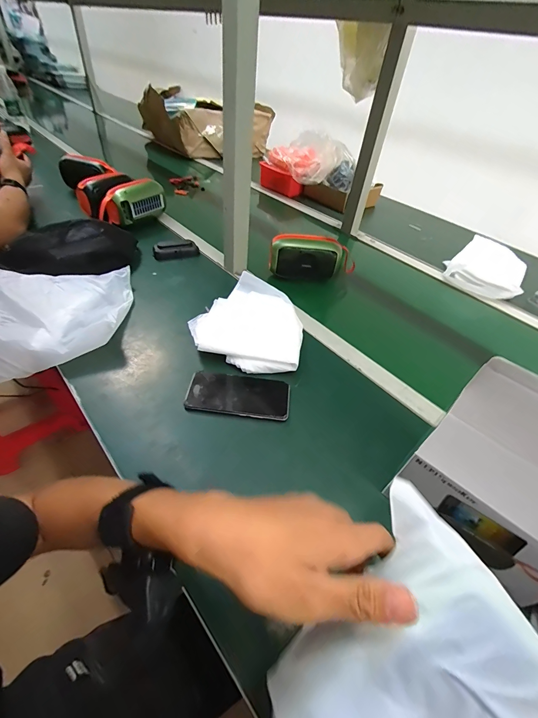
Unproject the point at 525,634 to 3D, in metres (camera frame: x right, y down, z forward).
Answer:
(0.151, 0.162, 0.186)

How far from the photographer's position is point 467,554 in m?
0.204

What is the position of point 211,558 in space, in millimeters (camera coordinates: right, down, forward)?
(-36, 126, 199)

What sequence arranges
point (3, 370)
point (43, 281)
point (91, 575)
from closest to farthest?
point (3, 370)
point (43, 281)
point (91, 575)

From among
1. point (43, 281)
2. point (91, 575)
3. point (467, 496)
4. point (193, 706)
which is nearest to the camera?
point (467, 496)

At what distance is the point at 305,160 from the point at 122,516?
4.116 feet

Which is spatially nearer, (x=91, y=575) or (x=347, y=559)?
(x=347, y=559)

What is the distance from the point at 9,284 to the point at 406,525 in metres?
0.741

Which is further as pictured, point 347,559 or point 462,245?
point 462,245

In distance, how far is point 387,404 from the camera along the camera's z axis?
1.562 ft

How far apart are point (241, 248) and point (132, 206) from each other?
366mm

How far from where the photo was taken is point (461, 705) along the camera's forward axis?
169 millimetres

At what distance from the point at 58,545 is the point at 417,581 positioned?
31.9cm

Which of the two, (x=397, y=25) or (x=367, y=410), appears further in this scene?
(x=397, y=25)

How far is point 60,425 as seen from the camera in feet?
4.206

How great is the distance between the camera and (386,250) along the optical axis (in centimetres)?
97.2

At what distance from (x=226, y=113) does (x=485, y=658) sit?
2.368 feet

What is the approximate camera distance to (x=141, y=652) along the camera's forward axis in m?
0.441

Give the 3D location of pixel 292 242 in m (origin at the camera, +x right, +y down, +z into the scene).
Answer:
(0.053, -0.263, 0.716)

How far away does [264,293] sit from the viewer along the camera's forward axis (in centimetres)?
63.5

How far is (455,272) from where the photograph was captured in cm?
83.3

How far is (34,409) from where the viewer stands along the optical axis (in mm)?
1364

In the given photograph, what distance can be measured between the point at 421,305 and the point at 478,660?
898 millimetres
